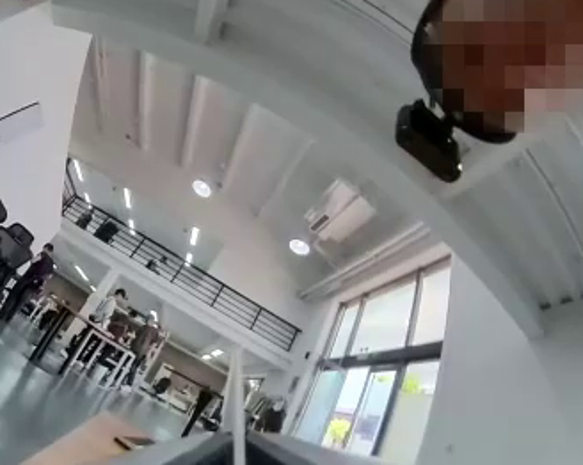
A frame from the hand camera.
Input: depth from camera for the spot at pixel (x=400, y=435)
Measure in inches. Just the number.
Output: 121.1
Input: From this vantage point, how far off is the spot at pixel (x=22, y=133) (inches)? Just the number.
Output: 60.4
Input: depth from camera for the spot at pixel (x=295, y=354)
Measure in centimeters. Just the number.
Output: 589.9
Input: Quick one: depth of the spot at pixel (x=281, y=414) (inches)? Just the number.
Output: 176.2
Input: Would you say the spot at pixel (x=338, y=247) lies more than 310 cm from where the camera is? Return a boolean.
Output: true
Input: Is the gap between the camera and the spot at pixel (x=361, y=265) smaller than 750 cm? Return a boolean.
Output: true
